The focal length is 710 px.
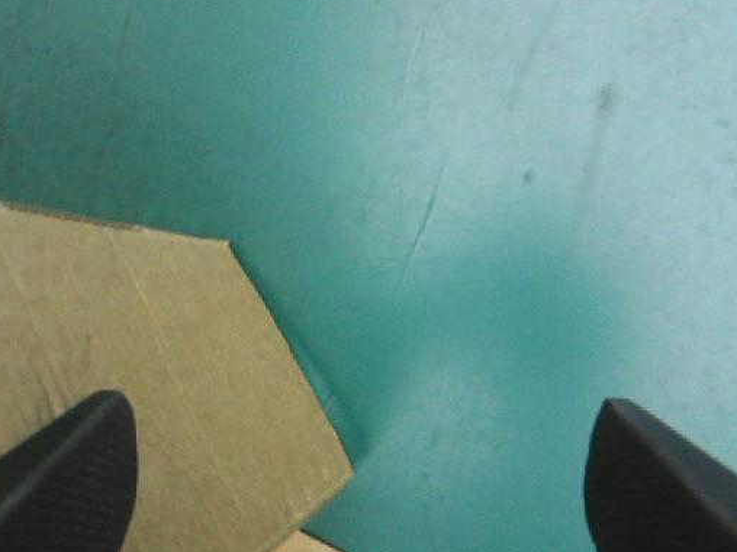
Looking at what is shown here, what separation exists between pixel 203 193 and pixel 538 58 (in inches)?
5.50

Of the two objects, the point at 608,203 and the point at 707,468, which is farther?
the point at 608,203

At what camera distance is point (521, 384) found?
0.27m

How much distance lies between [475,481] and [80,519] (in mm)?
195

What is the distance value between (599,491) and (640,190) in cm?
16.0

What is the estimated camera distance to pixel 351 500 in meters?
0.28

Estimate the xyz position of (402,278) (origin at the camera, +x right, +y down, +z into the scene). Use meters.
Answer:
(0.013, 0.001, 0.274)

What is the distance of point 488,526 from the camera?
0.27 metres

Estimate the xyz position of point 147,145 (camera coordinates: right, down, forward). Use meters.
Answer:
(-0.092, -0.054, 0.295)

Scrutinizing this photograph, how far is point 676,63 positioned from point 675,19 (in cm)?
1.5

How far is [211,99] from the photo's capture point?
28.7 cm

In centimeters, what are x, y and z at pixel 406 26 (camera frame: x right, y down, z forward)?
(1.4, -9.4, 26.8)

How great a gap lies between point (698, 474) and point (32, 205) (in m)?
0.29

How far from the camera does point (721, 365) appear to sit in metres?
0.25

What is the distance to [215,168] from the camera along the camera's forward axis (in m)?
0.29

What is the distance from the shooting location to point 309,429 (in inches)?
10.22

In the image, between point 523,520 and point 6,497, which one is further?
point 523,520

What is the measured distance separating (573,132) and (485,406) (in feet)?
0.34

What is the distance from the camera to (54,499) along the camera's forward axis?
92 millimetres

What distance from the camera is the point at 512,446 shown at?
269 millimetres

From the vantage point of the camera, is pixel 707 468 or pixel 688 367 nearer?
pixel 707 468
